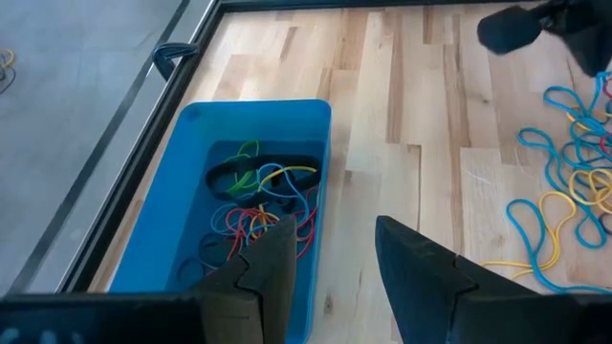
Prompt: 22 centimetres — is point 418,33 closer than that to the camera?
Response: No

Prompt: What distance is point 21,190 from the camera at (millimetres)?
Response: 1628

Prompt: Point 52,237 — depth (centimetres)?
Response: 145.5

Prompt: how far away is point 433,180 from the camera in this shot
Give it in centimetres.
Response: 35.1

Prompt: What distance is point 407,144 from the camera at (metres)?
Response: 0.380

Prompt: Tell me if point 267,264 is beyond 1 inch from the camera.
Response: Yes

